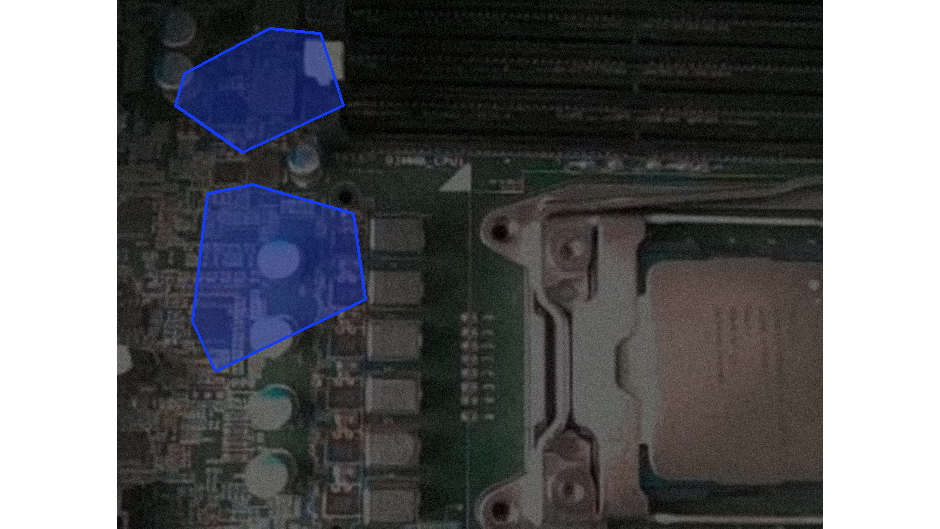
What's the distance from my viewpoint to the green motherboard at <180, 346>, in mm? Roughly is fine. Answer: around 181 millimeters
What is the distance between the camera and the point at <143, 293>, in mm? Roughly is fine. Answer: around 182 millimeters
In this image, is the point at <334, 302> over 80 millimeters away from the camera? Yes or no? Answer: yes
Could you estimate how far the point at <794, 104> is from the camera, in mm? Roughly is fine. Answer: around 191 millimeters
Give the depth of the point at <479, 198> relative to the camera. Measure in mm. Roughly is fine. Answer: around 188 millimeters
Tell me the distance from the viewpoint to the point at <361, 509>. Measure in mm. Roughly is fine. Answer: around 179 millimeters
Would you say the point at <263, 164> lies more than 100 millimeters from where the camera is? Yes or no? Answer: yes
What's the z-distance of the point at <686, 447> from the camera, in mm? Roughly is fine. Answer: around 177 millimeters
